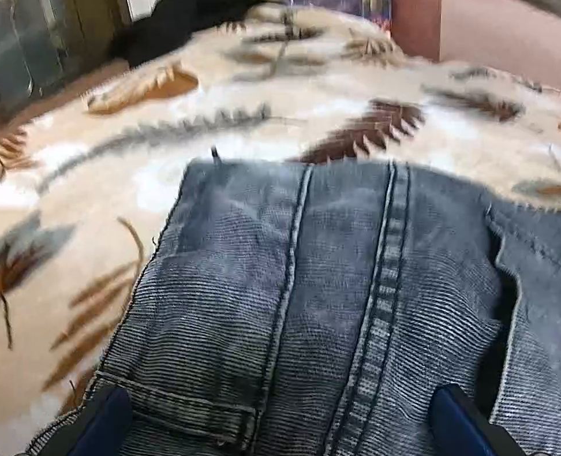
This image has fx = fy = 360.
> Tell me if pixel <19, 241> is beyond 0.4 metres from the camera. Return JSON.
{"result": false}
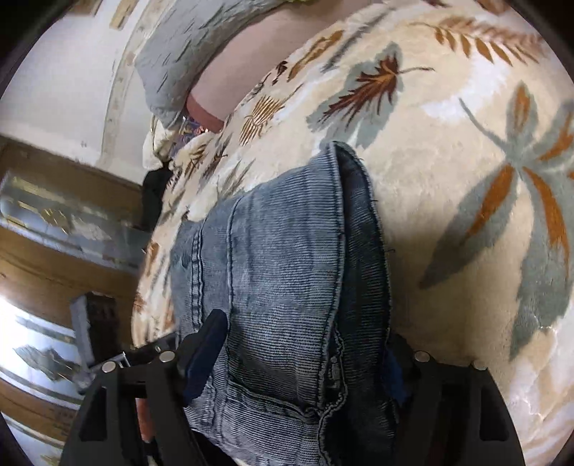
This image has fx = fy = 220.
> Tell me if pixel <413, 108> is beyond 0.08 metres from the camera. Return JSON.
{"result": true}
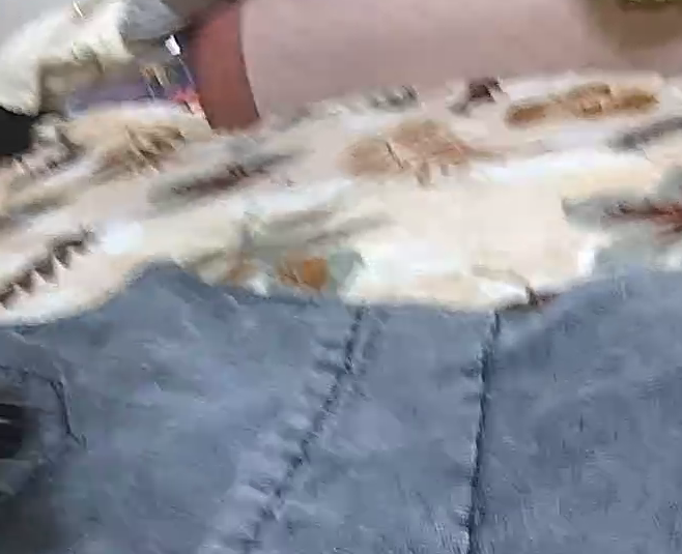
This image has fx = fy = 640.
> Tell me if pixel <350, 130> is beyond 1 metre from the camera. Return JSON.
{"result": false}
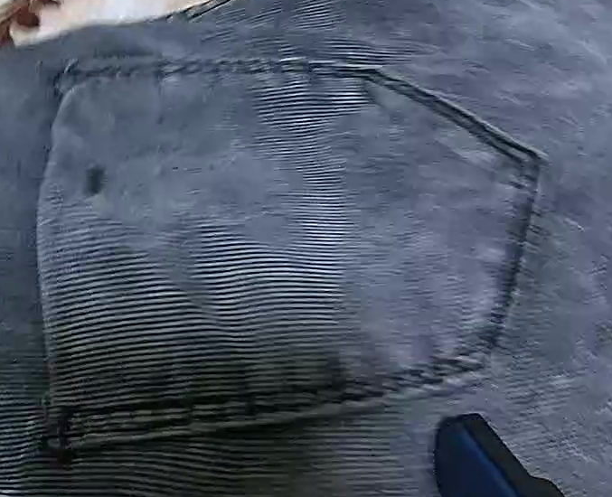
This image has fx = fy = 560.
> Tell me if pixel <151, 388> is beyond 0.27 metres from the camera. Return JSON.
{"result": false}
